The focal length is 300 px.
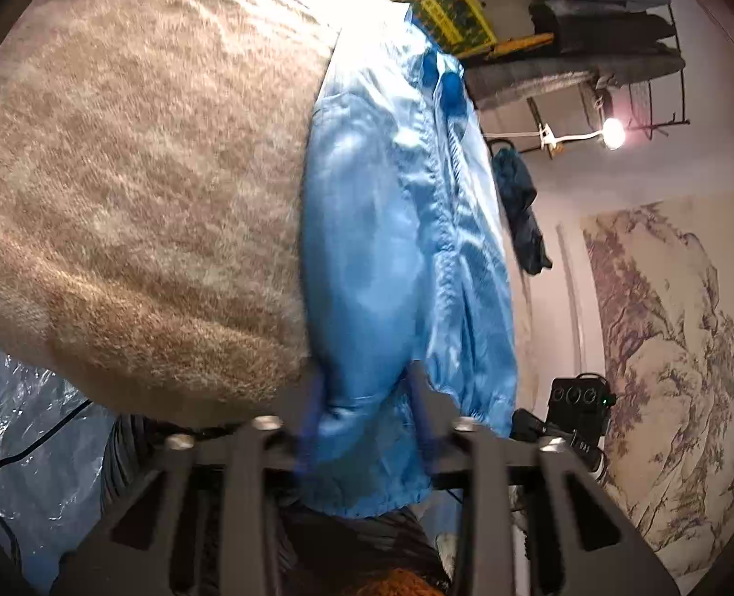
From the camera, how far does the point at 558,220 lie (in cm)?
137.9

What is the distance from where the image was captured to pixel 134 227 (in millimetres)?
79

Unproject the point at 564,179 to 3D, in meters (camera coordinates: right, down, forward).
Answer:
(1.222, -0.725, 1.419)

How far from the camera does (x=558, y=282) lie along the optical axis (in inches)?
50.30

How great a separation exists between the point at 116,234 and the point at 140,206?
0.57 inches

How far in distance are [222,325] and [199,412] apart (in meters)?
0.037

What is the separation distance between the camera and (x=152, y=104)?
8.3 cm

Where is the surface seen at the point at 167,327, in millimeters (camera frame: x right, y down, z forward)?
(-70, 11, 86)

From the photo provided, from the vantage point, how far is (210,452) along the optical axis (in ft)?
0.236

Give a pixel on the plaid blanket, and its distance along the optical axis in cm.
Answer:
[139,192], 8.1 cm

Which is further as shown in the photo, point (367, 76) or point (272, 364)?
point (367, 76)

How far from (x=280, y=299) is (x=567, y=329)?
1.440 m

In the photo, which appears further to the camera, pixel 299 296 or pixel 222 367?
pixel 299 296

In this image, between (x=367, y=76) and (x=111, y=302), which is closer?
(x=111, y=302)

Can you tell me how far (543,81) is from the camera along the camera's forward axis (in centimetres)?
68.3

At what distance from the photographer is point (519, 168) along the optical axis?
0.613m

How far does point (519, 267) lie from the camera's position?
2.312ft

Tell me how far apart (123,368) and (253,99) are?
0.144m
